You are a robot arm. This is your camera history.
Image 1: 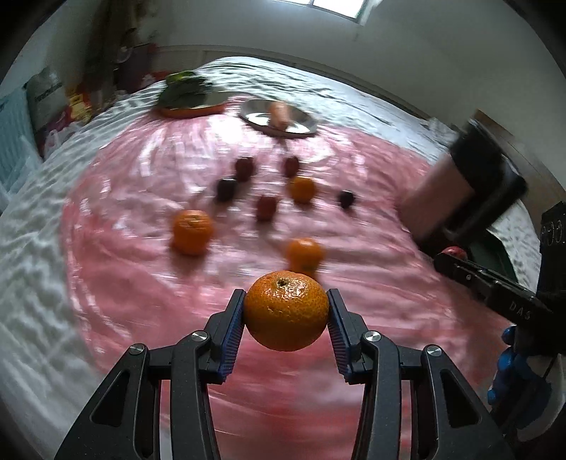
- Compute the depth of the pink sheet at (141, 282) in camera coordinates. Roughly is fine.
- about 16 cm
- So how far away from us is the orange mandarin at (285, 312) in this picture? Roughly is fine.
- about 9 cm
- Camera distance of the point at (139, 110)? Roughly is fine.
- about 34 cm
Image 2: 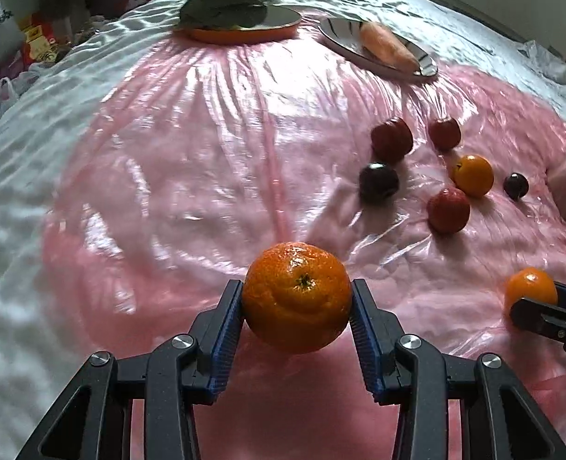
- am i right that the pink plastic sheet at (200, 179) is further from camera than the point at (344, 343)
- yep
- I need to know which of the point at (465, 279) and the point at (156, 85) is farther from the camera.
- the point at (156, 85)
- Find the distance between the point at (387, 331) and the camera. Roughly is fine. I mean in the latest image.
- about 8 cm
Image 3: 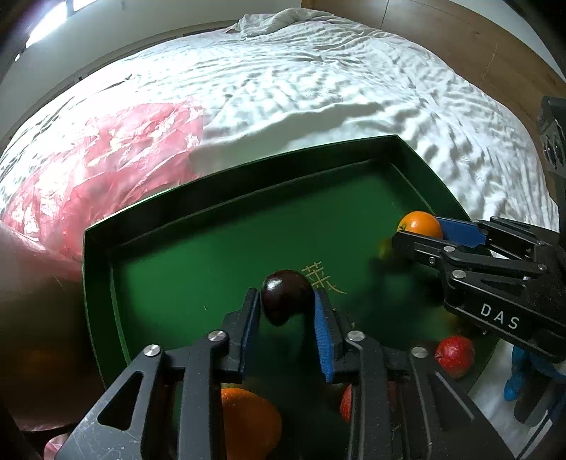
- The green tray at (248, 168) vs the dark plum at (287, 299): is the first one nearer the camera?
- nope
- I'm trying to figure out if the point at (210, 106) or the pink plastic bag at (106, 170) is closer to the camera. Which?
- the pink plastic bag at (106, 170)
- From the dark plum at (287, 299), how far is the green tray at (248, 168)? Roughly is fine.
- about 9 cm
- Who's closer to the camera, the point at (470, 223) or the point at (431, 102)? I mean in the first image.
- the point at (470, 223)
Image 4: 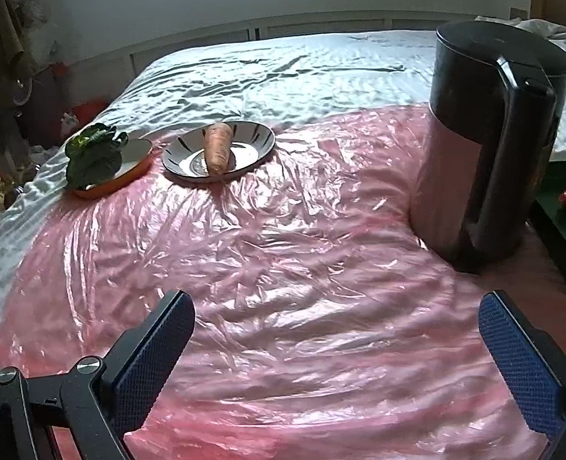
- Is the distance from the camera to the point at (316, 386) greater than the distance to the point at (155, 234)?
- nope
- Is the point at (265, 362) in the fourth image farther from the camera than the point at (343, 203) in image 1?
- nope
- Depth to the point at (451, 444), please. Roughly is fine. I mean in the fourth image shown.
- about 17 cm
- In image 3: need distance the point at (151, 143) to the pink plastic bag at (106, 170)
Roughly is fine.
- about 5 cm
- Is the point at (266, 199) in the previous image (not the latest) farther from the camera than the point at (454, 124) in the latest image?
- nope
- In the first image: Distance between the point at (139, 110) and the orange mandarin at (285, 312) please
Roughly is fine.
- about 52 cm
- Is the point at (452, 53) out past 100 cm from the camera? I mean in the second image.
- nope
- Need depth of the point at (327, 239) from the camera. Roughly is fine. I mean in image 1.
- about 25 cm
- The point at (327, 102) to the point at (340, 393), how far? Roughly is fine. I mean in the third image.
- about 32 cm
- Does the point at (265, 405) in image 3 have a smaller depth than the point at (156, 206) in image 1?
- yep
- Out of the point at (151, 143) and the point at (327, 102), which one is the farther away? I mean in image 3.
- the point at (327, 102)
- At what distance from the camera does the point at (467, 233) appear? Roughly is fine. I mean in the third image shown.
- about 12 cm
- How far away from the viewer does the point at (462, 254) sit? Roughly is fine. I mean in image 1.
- about 16 cm
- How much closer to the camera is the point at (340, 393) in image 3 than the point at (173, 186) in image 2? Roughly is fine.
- 6 cm
